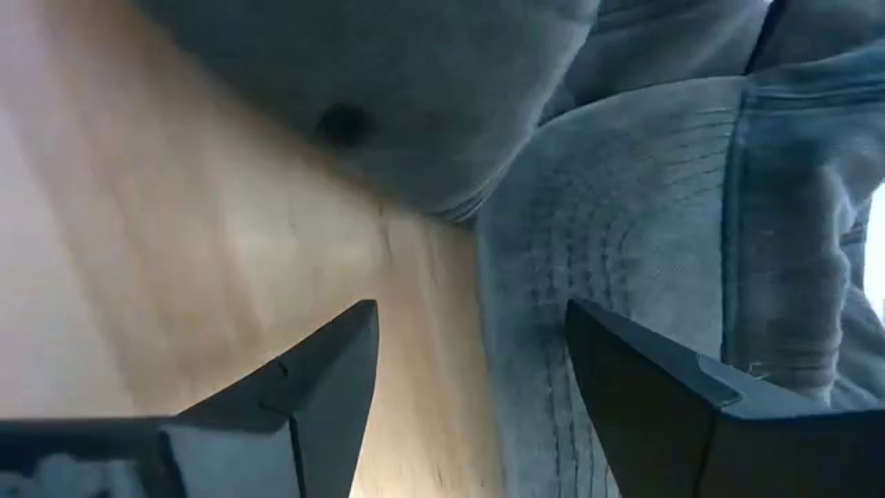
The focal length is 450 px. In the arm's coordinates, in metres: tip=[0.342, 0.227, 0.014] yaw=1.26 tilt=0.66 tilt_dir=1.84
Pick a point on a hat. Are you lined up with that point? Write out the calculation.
Hat: at (668, 212)
Going straight down, the gripper lands at: (440, 315)
Offset right in the image ~ 0.063 m
Offset up in the image ~ 0.030 m
Image right, in the arm's axes = (cos(yaw), sin(yaw)) = (cos(1.26), sin(1.26)) = (0.306, 0.952)
Image up, in the arm's axes = (-sin(yaw), cos(yaw)) = (-0.952, 0.306)
Move = offset right * image right + offset up * image up = 0.063 * (0.306, 0.952) + 0.030 * (-0.952, 0.306) = (-0.009, 0.069) m
Target = tip + move = (0.342, 0.227) + (-0.009, 0.069) = (0.333, 0.296) m
Distance to move = sqrt((-0.009)**2 + 0.069**2) = 0.070 m
Lined up (within 0.02 m)? 0.070 >= 0.02, so no
